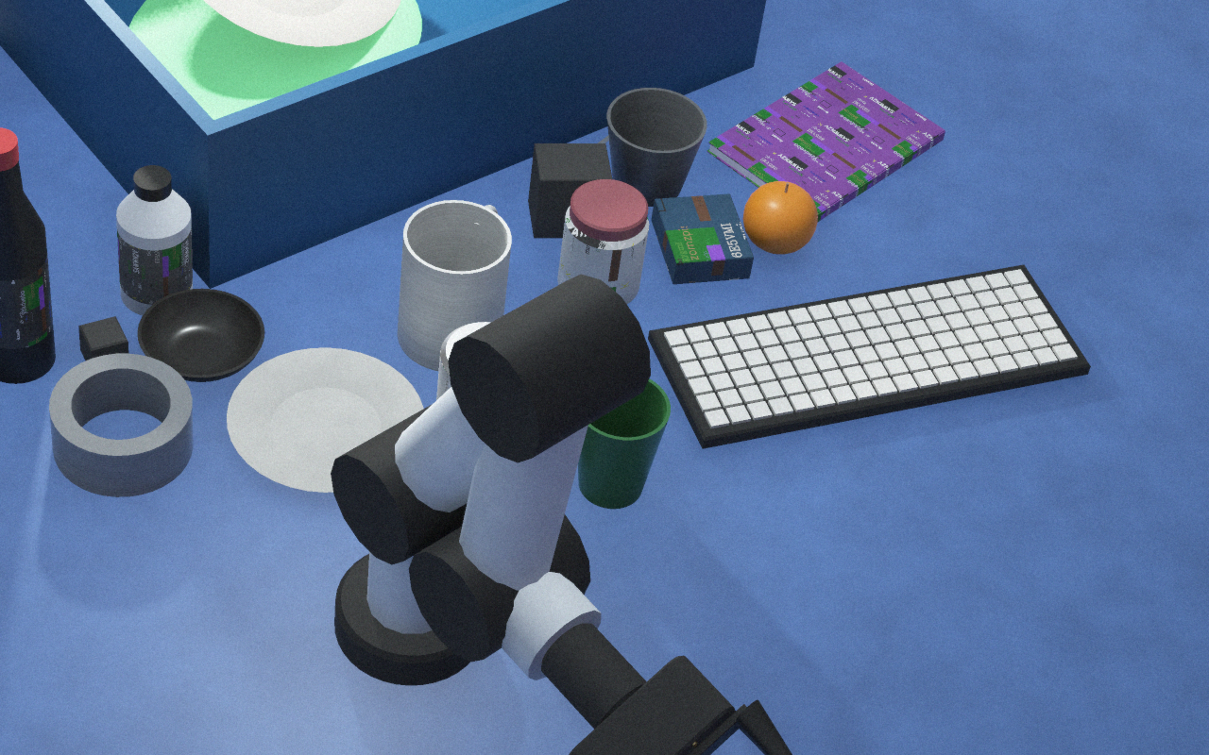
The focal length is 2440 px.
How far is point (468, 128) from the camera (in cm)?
213.4
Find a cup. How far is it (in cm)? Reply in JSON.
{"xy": [654, 140], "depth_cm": 221.4}
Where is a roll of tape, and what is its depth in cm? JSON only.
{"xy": [127, 457], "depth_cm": 185.6}
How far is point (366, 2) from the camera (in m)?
2.238
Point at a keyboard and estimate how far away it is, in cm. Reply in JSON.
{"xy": [864, 355], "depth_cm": 205.9}
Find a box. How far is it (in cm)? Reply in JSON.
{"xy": [702, 239], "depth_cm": 212.4}
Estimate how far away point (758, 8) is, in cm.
228.7
